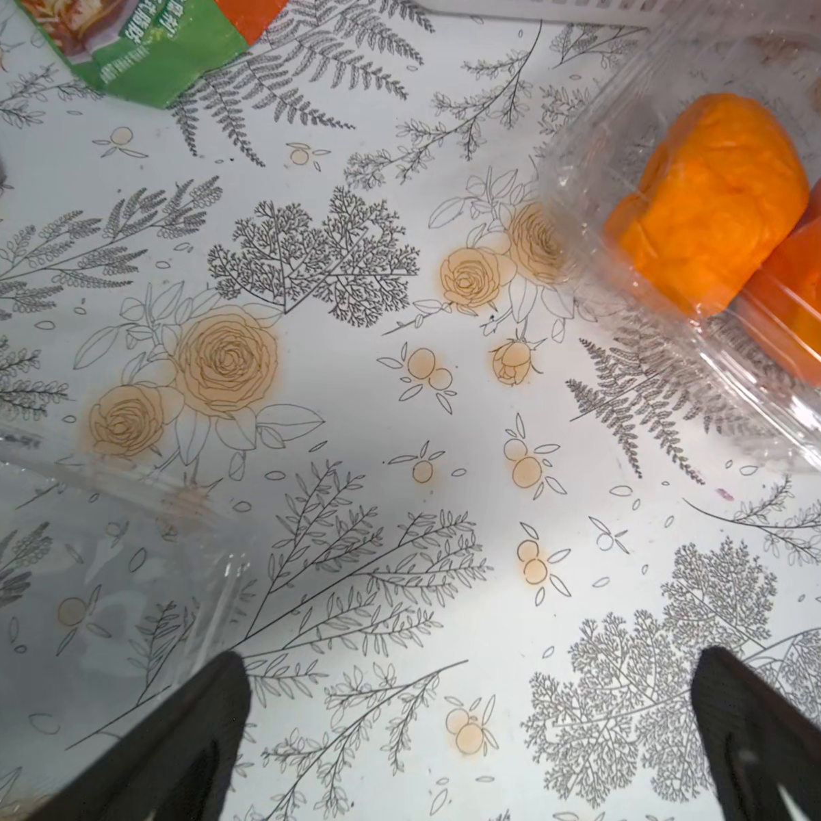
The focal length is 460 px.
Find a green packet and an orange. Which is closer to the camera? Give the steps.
Green packet: at (136, 46), depth ≈ 19.5 cm
Orange: at (720, 198), depth ≈ 15.7 cm
Depths: 15.7 < 19.5
Closer: orange
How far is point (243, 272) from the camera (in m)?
0.19
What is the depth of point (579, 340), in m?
0.20
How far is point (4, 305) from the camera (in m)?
0.18
